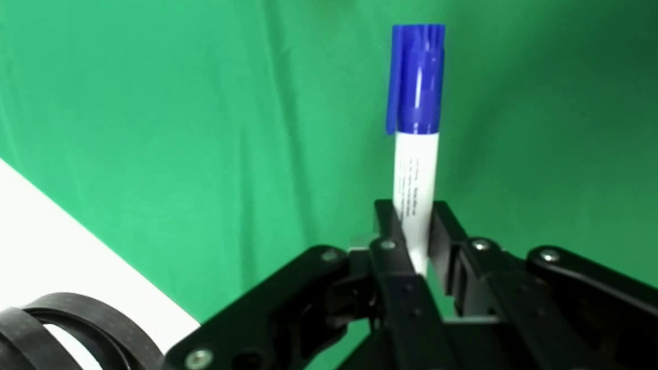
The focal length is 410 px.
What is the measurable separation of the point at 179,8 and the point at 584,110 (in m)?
0.26

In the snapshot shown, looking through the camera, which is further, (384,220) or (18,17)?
(18,17)

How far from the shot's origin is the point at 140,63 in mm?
292

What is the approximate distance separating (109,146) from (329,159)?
17.7 centimetres

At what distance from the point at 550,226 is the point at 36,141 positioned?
39.6 cm

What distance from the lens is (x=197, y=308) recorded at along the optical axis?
14.58 inches

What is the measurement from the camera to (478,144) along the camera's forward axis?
0.26 metres

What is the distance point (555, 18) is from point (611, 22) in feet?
0.09

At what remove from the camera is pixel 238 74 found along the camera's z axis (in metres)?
0.28

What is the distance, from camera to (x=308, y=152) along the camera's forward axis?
0.944ft

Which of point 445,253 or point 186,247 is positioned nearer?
point 445,253

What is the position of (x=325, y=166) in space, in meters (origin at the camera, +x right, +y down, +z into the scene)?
(-0.003, -0.013, 0.289)

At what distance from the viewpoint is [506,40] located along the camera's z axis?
0.23m

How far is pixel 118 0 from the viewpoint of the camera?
10.98 inches

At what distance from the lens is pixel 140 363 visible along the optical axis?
40.0cm

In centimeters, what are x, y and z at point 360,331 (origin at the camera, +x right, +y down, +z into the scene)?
(2.5, 11.8, 33.3)

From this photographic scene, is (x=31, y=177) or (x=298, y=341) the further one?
(x=31, y=177)

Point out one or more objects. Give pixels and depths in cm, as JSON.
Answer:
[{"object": "marker", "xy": [417, 167], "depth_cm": 15.0}]
